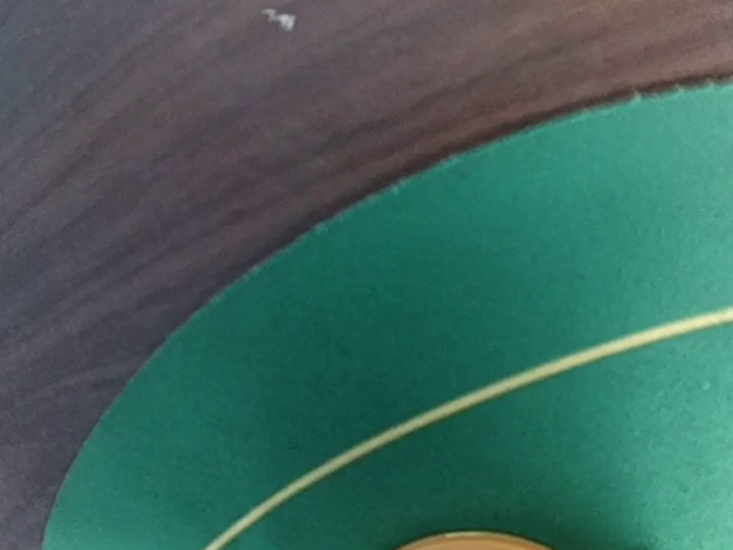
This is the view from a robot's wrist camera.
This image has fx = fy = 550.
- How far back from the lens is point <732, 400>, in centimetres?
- 8 cm.
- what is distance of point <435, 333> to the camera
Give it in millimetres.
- 87 mm.
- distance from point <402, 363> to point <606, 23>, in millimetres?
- 64 mm.
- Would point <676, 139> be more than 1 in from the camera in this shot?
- Yes.
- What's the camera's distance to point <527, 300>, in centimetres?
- 8 cm.
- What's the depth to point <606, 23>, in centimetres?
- 8 cm.
